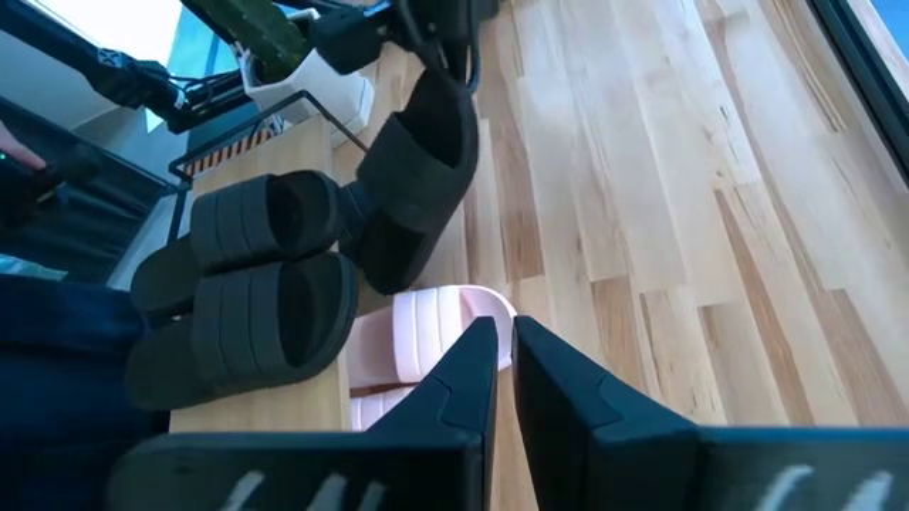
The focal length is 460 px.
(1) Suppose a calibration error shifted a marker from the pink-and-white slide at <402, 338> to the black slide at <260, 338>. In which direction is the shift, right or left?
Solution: Left
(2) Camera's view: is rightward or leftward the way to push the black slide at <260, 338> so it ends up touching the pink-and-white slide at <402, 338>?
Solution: Rightward
